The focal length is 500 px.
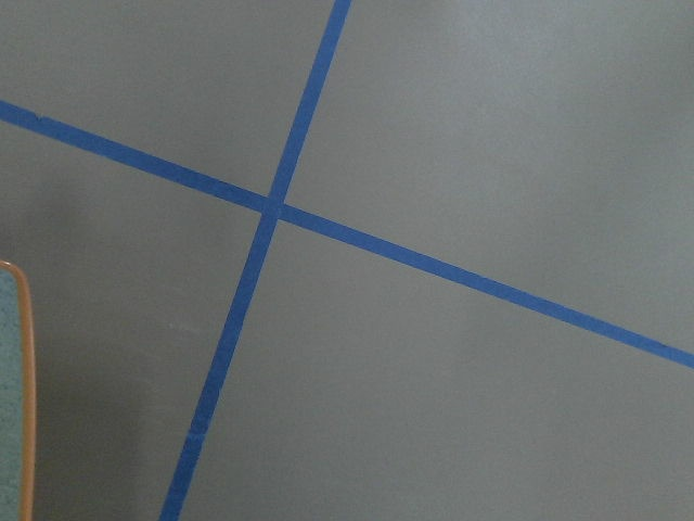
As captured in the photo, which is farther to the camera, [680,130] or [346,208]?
[680,130]

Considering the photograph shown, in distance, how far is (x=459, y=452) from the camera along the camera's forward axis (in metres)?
0.325

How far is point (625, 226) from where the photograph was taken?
0.372 metres

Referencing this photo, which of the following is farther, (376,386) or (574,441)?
(574,441)

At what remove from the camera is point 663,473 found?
368 millimetres

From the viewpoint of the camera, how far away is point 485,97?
0.345 m

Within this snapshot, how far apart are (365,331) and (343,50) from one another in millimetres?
178

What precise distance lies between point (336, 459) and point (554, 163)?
25.0cm

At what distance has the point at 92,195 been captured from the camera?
0.900 feet

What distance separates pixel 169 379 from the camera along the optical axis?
0.280 m

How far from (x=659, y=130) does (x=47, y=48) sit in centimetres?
41.9

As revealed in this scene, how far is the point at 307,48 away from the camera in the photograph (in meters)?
0.313

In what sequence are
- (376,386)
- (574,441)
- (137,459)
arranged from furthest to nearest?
(574,441) > (376,386) > (137,459)

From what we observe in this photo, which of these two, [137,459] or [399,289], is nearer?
[137,459]

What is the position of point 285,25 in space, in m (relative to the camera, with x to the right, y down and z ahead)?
(-0.038, -0.146, 0.310)

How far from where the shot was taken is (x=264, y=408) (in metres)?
0.293

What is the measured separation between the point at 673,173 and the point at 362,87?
255mm

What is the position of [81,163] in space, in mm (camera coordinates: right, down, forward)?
(-144, -54, 274)

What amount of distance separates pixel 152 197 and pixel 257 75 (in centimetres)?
9.6

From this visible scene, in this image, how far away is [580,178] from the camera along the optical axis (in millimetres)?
363

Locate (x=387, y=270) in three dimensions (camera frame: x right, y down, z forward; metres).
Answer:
(0.026, 0.005, 0.319)

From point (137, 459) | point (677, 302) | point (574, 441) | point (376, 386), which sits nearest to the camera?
point (137, 459)

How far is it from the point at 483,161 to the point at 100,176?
0.238 meters
